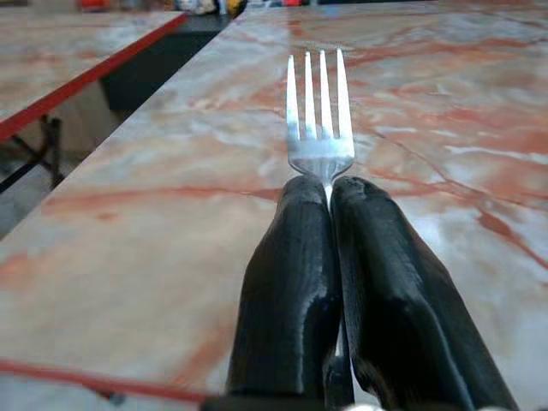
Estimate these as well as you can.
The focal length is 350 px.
(1) Judging from the image, how far is the fork at [322, 156] from the point at [73, 80]?
Solution: 20.0 inches
(2) So how far away from us is the fork at [322, 156] in this picture?
Solution: 4.6 inches
(3) What's the distance from my viewpoint to the point at [144, 180]?
Solution: 11.1 inches
(4) Looking at this photo, what's the depth of the point at [421, 137]?
Solution: 12.6 inches
(5) Camera-wise, the point at [471, 193] or the point at [73, 80], which is closer?
Solution: the point at [471, 193]
(6) In this photo, does the point at [146, 22] lie less than 20 inches from the point the shot was taken from?
Solution: no
(7) At what distance from the camera does the point at [122, 12] appear?
Solution: 36.1 inches
(8) The point at [49, 340] is how far from the camera?
Solution: 6.9 inches
